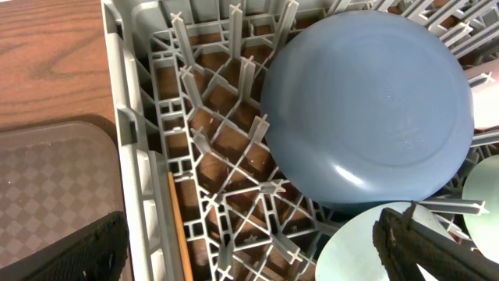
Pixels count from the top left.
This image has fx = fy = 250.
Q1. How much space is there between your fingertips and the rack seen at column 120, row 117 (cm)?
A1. Approximately 14.6 centimeters

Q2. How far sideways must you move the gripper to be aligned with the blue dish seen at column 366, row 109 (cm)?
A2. Right by 9.5 centimeters

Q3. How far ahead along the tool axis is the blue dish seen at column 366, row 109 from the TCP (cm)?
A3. Approximately 12.2 centimeters

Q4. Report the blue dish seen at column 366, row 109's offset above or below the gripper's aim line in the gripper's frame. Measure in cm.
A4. Up by 0.9 centimeters

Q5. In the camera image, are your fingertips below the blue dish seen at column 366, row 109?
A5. Yes

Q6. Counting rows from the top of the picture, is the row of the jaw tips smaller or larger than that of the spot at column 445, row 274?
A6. Smaller

